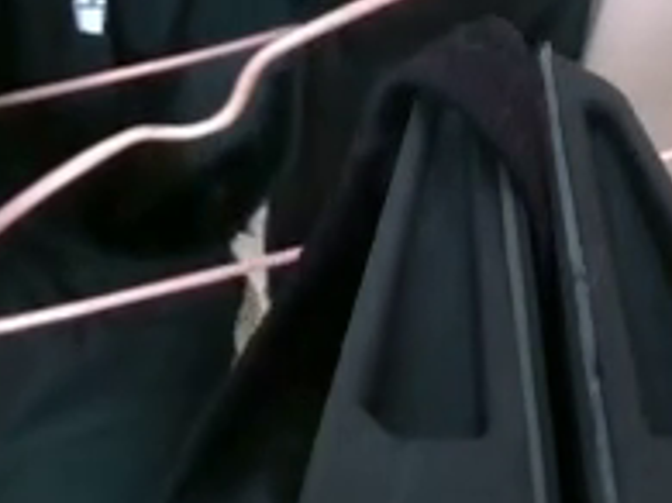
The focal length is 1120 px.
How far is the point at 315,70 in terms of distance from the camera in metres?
0.488

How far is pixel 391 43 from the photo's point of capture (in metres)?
0.500

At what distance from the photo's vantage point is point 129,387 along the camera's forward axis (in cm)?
62.0

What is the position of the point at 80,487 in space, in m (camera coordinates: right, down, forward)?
(-0.140, 0.131, 0.654)

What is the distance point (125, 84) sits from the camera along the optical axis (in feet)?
1.597

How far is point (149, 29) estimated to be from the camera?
0.482m

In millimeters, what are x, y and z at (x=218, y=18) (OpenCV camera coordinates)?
(-51, -104, 502)

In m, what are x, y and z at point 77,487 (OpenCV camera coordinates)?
(-0.141, 0.130, 0.652)

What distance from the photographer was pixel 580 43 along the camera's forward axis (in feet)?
1.968

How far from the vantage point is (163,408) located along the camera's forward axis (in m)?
0.640

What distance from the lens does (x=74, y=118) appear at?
18.98 inches

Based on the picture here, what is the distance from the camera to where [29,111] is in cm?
46.8
